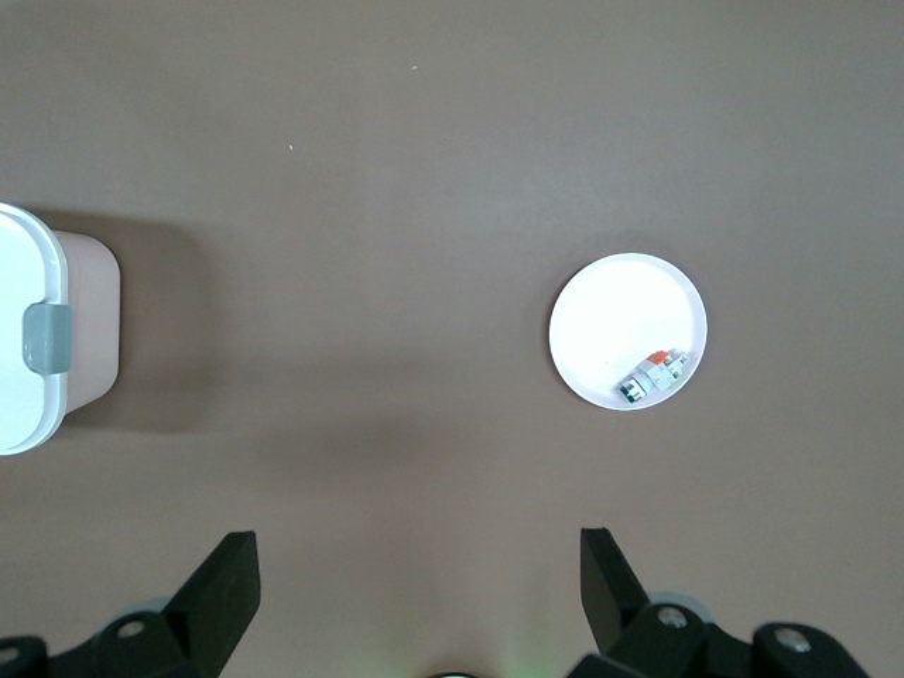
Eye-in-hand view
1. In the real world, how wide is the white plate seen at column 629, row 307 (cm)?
18.5cm
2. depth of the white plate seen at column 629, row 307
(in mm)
644mm
